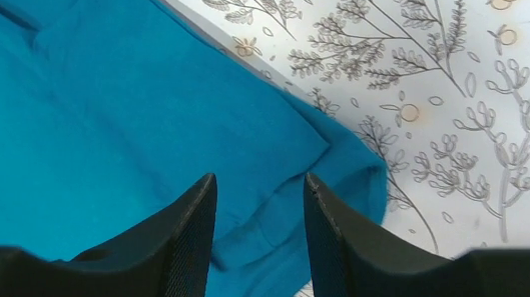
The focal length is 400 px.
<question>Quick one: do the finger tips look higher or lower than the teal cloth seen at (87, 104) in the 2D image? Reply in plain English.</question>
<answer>The finger tips are lower in the 2D image.</answer>
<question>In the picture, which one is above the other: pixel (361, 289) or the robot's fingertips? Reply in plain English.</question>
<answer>The robot's fingertips appear above pixel (361, 289) in the picture.</answer>
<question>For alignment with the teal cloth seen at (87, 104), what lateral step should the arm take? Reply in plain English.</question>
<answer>11.6 cm to the left to line up with the teal cloth.</answer>
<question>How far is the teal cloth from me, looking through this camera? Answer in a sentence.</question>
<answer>I'd estimate 26.2 cm.</answer>
